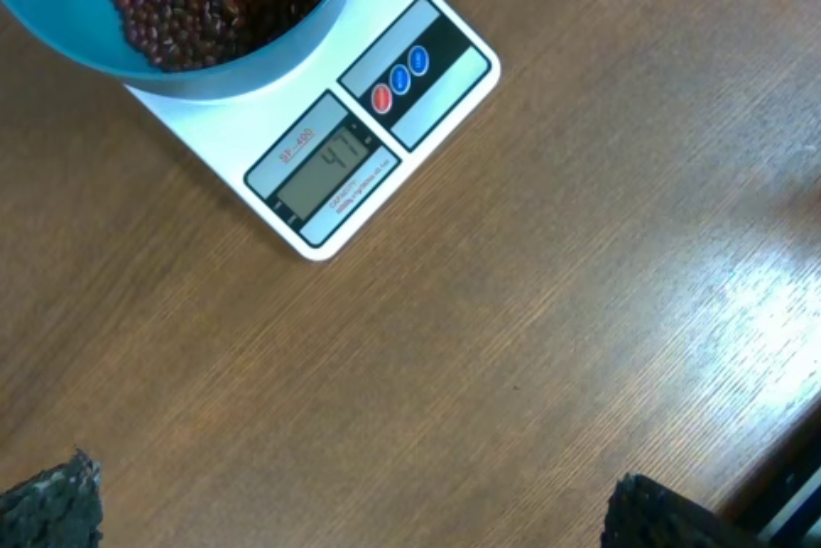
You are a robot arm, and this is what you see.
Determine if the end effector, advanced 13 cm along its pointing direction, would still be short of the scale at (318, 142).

yep

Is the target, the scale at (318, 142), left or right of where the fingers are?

left

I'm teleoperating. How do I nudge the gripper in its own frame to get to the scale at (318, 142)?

left by 2.4 cm, up by 2.1 cm, forward by 23.2 cm

